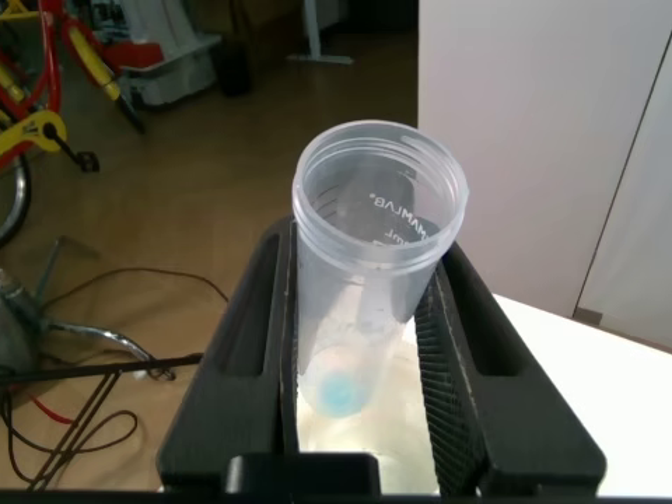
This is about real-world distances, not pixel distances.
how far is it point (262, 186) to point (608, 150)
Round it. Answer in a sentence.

A string stretched from point (262, 186) to point (608, 150) would measure 53 in.

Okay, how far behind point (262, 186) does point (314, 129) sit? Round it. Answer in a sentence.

The difference in camera distance, point (314, 129) minus point (262, 186), is 14 in.

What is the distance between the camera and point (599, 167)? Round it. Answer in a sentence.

From the viewpoint of this photo, point (599, 167) is 36 in away.

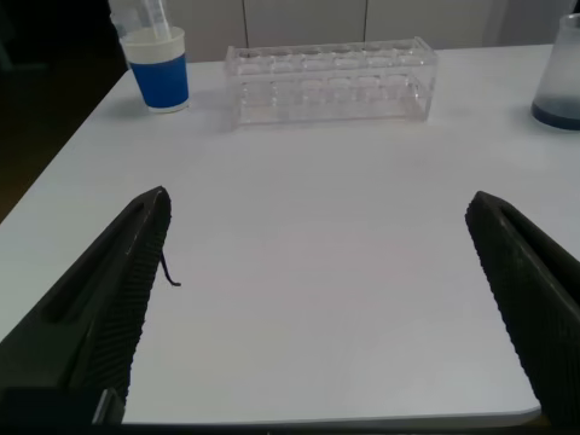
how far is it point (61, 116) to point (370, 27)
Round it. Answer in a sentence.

A string stretched from point (61, 116) to point (370, 27) would measure 75 in.

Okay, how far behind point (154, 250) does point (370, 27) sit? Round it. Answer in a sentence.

The difference in camera distance, point (370, 27) minus point (154, 250), is 47 in.

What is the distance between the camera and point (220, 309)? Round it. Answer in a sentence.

From the viewpoint of this photo, point (220, 309) is 11 in away.

